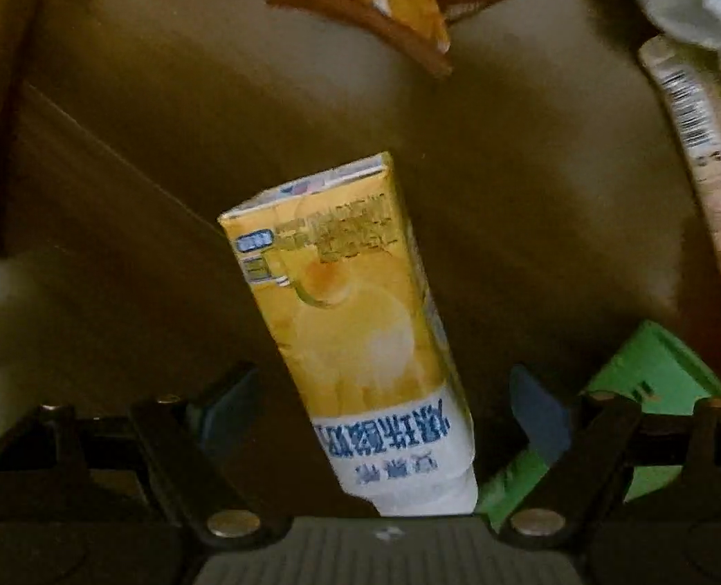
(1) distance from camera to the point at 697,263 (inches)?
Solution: 6.5 in from the camera.
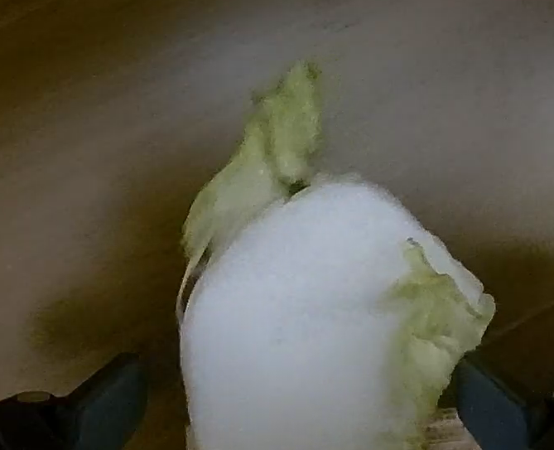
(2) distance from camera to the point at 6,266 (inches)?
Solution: 6.4 in from the camera.
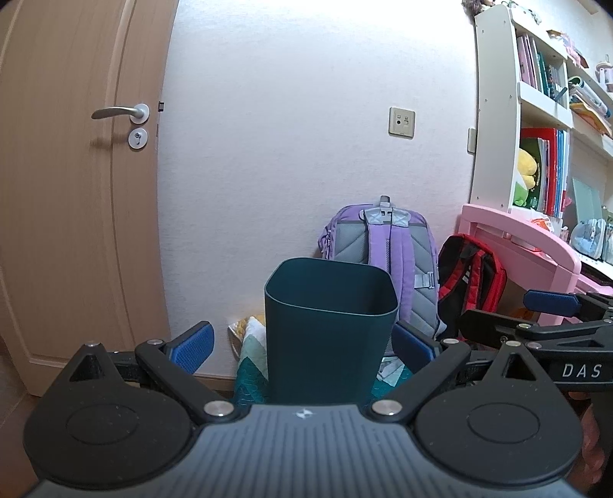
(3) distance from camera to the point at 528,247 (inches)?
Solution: 22.5 in from the camera.
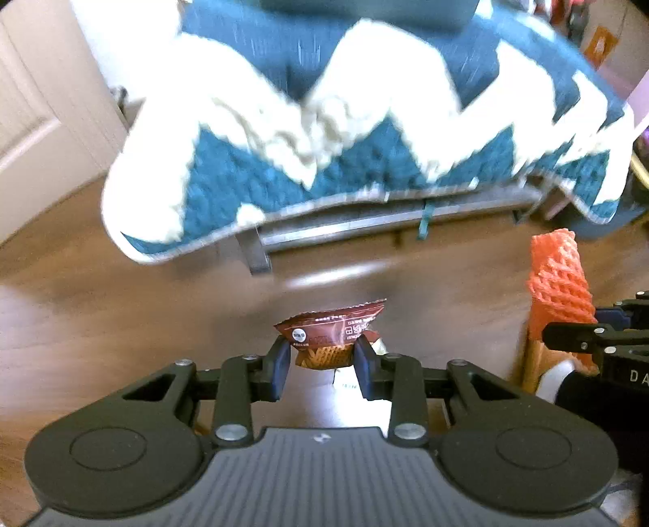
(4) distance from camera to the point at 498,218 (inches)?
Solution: 22.8 in from the camera.
